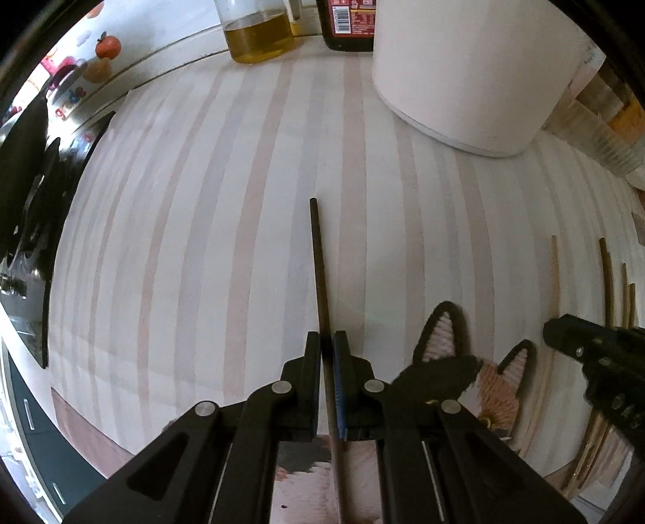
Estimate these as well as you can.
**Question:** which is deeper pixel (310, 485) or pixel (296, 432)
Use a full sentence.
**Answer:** Of pixel (310, 485) and pixel (296, 432), the one sitting further away is pixel (310, 485).

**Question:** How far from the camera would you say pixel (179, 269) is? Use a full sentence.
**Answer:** The distance between the camera and pixel (179, 269) comes out to 6.1 inches.

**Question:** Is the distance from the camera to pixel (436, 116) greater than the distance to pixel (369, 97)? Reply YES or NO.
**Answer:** NO

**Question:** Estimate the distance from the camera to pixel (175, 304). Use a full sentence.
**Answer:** From the lens, pixel (175, 304) is about 5.9 inches away.

